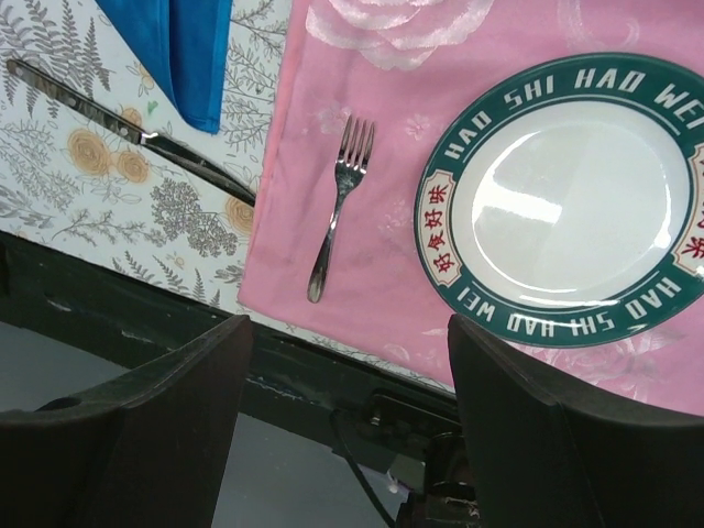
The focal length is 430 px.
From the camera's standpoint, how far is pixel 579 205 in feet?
0.946

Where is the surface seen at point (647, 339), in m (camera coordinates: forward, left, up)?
(0.327, -0.226, -0.054)

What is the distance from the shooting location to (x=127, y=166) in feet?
1.186

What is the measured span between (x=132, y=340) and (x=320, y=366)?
211 millimetres

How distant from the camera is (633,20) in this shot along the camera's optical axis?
0.772 feet

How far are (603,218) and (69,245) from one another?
1.519 feet

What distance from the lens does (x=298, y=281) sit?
0.371 meters

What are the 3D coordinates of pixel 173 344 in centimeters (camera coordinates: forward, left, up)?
(45.2, 18.8, -8.0)

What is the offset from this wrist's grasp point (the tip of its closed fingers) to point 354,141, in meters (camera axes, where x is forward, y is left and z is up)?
(0.154, -0.003, 0.109)

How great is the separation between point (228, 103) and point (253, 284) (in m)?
0.148

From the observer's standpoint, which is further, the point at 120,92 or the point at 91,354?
the point at 91,354

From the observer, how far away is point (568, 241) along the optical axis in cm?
30.1

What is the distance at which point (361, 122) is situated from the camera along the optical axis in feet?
0.970

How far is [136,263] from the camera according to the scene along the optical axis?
1.343 ft

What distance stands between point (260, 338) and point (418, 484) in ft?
0.782

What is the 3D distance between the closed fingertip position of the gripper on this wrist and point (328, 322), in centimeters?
23.8

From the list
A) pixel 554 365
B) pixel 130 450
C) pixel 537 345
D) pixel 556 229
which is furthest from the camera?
pixel 554 365

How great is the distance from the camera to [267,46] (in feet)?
0.959

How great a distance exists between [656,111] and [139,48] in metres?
0.344

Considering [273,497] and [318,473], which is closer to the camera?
[318,473]

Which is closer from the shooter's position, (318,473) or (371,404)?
(371,404)

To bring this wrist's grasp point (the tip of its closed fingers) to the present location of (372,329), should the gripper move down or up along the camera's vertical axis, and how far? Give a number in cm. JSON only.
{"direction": "down", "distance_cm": 3.3}

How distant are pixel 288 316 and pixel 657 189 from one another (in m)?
0.293

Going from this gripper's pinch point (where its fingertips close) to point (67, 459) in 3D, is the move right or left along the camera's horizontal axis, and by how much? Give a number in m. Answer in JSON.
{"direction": "left", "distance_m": 0.035}

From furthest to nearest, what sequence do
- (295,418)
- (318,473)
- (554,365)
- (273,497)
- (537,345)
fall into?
(273,497)
(318,473)
(295,418)
(554,365)
(537,345)

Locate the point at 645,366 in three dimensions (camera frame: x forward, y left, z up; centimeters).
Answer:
(34.0, -23.3, -7.8)

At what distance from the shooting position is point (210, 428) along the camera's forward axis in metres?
0.108
